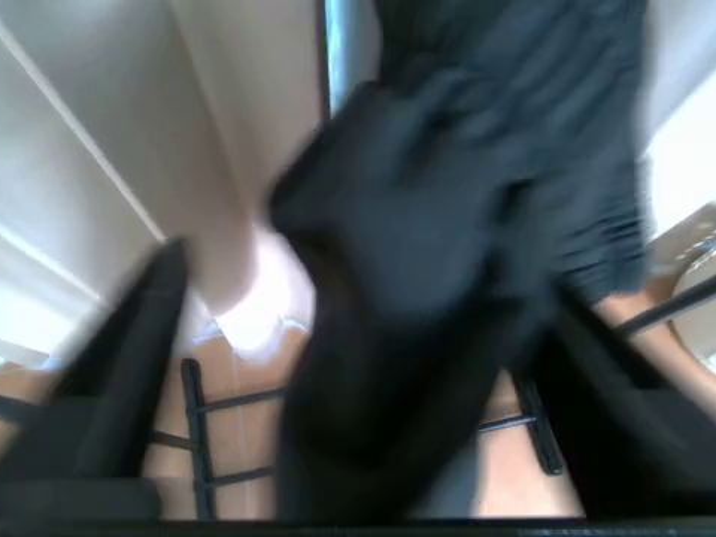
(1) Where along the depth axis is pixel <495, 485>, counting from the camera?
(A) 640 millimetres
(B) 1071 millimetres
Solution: (B) 1071 millimetres
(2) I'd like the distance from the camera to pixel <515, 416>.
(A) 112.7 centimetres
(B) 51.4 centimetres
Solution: (A) 112.7 centimetres
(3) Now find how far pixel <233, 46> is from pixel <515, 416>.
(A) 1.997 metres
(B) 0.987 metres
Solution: (B) 0.987 metres
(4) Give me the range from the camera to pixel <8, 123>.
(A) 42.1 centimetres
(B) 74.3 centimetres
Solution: (A) 42.1 centimetres
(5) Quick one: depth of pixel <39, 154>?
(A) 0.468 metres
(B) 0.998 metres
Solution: (A) 0.468 metres
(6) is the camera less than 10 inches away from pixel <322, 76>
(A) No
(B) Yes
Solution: (A) No
